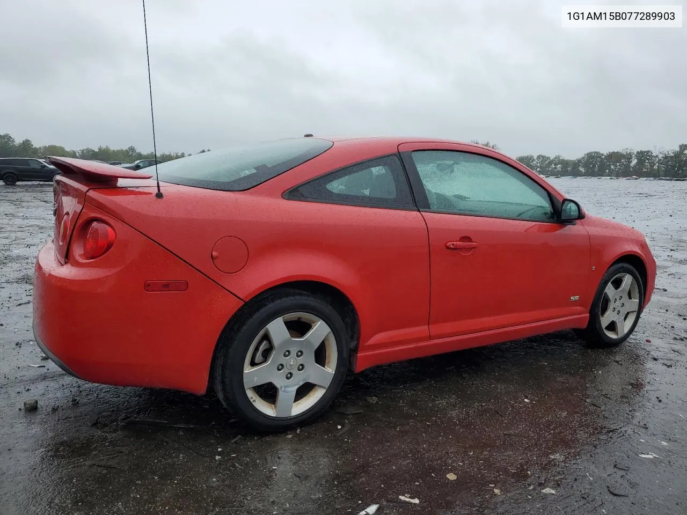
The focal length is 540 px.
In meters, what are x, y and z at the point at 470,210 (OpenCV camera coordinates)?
(0.79, -0.29, 3.34)

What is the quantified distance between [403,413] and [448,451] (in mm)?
434

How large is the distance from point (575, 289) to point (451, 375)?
113 centimetres

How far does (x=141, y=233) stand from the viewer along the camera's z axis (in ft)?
7.70

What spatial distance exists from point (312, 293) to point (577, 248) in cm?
210

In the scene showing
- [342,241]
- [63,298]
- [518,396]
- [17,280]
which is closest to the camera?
[63,298]

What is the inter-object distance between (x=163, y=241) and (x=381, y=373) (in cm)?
184

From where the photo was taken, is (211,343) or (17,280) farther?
(17,280)

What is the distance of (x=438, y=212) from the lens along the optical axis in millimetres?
3176

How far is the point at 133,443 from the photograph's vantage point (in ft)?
8.44

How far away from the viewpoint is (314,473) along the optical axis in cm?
239

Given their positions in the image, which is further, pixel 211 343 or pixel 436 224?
pixel 436 224

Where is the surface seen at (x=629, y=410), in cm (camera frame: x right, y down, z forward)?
(168, 90, 315)

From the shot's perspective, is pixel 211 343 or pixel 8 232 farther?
pixel 8 232

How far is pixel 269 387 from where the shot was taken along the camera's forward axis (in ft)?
9.73

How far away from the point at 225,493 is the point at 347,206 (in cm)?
151

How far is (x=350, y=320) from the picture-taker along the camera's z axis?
2.93 m

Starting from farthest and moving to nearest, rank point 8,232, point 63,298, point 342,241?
point 8,232 > point 342,241 > point 63,298

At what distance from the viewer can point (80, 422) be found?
2.77m

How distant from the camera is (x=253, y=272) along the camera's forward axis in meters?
2.53

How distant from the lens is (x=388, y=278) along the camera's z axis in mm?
2941

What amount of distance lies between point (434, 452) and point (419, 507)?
1.50 ft

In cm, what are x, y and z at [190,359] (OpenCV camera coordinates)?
(-71, 48, 249)
